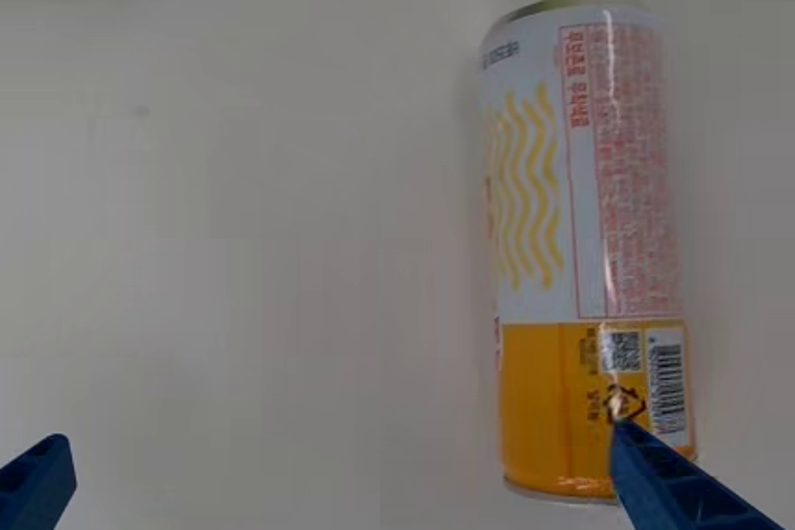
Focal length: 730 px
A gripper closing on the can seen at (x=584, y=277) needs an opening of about 0.049 m.
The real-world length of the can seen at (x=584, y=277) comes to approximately 0.130 m.
